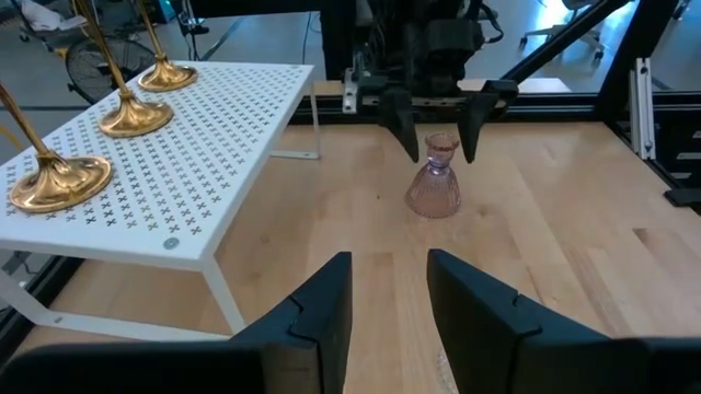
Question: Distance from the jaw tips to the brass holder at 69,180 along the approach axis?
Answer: 15.4 cm

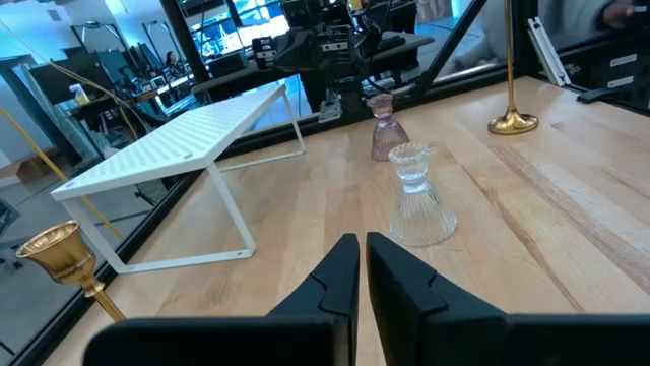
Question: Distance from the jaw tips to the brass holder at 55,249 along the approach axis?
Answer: 6.4 cm

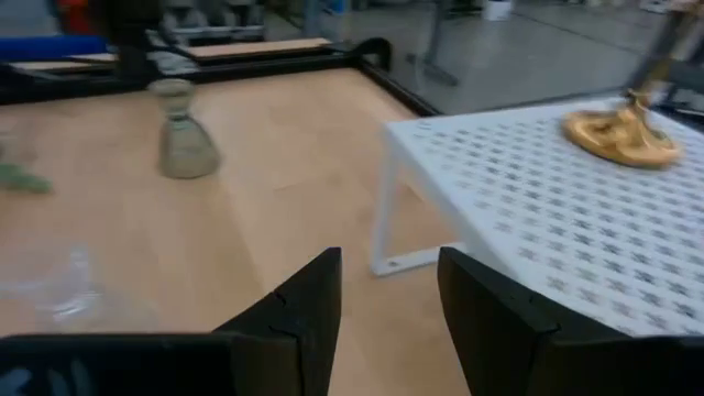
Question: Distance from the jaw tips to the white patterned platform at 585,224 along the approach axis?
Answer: 5.5 cm

